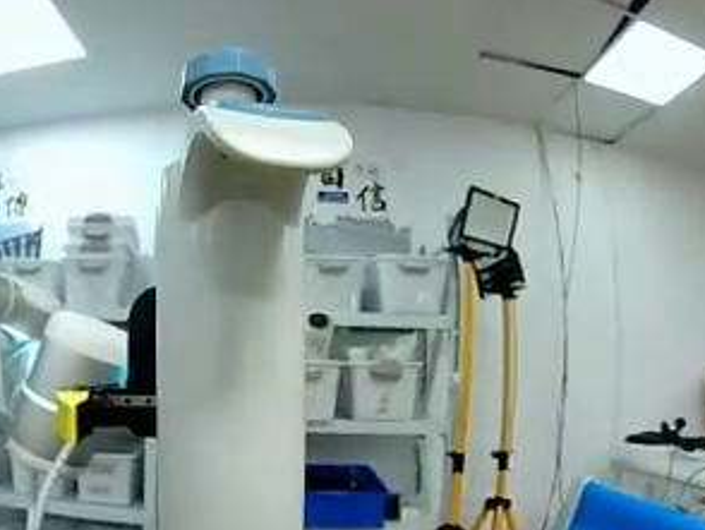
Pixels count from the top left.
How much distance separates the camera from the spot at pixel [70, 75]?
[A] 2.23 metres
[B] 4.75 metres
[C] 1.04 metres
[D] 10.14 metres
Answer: [A] 2.23 metres
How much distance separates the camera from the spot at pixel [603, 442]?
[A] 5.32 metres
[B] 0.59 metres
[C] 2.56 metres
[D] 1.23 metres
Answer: [C] 2.56 metres
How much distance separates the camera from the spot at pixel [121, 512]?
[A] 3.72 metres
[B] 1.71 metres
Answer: [B] 1.71 metres
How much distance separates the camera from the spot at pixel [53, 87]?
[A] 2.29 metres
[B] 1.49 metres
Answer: [A] 2.29 metres
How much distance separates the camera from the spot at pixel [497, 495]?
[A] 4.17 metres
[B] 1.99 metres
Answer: [B] 1.99 metres
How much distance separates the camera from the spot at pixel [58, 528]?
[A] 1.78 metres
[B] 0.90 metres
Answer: [A] 1.78 metres
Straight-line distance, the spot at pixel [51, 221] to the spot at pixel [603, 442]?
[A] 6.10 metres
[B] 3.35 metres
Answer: [B] 3.35 metres
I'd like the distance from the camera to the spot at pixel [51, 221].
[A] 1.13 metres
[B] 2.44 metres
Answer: [B] 2.44 metres
